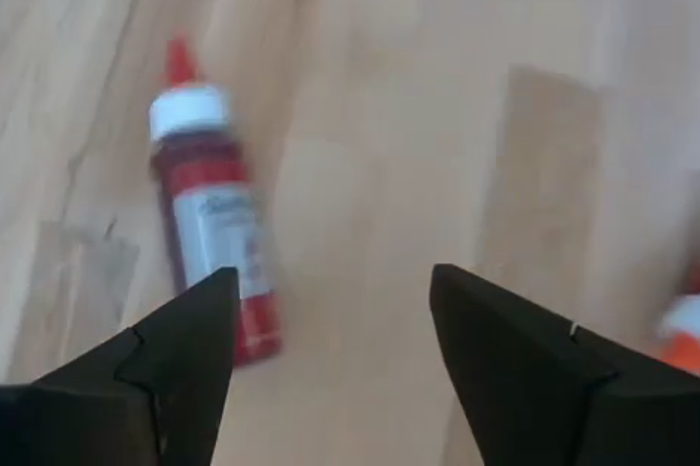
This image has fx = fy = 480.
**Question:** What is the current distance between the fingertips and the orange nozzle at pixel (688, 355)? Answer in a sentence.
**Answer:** The Euclidean distance from the gripper fingertips to the orange nozzle at pixel (688, 355) is 155 mm.

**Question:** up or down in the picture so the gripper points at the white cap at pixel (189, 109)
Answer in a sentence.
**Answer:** For pointing at the white cap at pixel (189, 109), the required shift in the wrist image is up.

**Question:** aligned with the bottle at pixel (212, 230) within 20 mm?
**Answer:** no

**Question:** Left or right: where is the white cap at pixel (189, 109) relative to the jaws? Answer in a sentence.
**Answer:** With the gripper as reference, the white cap at pixel (189, 109) sits to the left.

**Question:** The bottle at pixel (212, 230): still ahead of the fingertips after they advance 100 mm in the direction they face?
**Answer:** no

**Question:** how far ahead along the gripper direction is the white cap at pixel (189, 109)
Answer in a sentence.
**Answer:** The approach depth from the fingertips to the white cap at pixel (189, 109) is about 72 mm.

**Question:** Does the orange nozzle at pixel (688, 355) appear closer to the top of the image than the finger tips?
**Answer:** No.

